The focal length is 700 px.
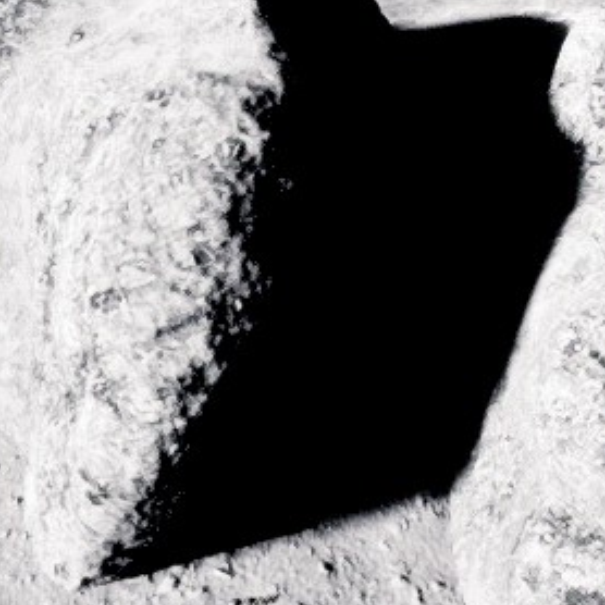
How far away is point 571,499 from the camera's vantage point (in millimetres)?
2056

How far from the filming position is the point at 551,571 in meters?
1.97

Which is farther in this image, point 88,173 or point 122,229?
point 88,173

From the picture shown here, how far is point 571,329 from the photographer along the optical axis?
227 centimetres

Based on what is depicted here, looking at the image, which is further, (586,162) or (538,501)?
(586,162)

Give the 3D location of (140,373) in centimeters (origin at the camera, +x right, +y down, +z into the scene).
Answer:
(-47, 19, 217)

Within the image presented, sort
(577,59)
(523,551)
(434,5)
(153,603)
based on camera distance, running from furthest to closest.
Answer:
(434,5), (577,59), (153,603), (523,551)

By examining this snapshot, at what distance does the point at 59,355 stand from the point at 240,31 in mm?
1281

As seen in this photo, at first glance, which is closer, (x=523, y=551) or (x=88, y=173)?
(x=523, y=551)

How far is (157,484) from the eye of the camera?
90.3 inches

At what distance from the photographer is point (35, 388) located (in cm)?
314

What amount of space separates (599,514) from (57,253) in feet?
6.26

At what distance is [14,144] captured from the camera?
114 inches

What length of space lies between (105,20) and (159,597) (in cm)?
222

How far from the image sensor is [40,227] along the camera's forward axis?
8.87ft

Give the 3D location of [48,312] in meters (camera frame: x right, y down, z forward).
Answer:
(-0.88, 0.01, 2.57)

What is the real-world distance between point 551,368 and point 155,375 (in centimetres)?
124

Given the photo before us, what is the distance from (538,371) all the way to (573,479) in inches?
15.3

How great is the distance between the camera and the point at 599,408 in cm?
207

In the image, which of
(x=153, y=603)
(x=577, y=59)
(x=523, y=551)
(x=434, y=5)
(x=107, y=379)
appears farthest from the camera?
(x=434, y=5)

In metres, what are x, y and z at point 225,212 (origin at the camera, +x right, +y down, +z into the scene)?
(-0.22, -0.28, 2.08)

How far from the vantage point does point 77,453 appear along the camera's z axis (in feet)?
7.87

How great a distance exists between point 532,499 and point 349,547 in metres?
0.76
